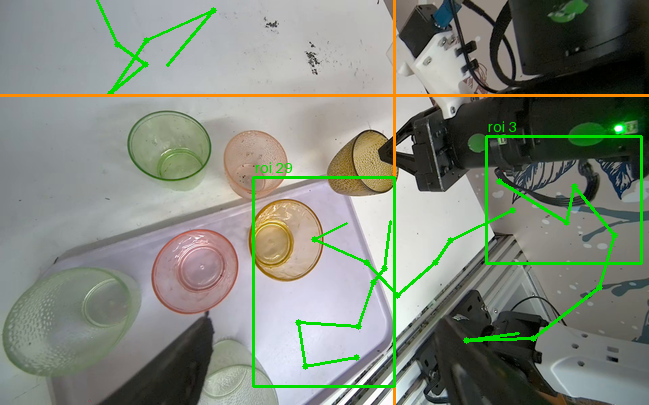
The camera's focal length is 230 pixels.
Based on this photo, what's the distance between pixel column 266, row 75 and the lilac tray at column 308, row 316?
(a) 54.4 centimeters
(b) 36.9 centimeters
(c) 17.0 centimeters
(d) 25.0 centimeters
(b) 36.9 centimeters

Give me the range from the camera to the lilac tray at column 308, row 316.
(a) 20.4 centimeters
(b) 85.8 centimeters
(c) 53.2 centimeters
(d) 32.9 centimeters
(d) 32.9 centimeters

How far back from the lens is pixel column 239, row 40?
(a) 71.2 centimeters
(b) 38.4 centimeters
(b) 38.4 centimeters

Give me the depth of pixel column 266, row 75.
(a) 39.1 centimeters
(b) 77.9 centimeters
(a) 39.1 centimeters

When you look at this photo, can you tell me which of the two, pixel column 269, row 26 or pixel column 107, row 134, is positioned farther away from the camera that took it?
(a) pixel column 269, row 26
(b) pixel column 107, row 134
(a) pixel column 269, row 26

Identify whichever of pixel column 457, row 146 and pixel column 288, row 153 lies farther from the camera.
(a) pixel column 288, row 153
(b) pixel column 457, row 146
(a) pixel column 288, row 153

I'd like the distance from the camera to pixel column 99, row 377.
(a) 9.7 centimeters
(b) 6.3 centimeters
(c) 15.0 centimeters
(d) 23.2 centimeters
(d) 23.2 centimeters

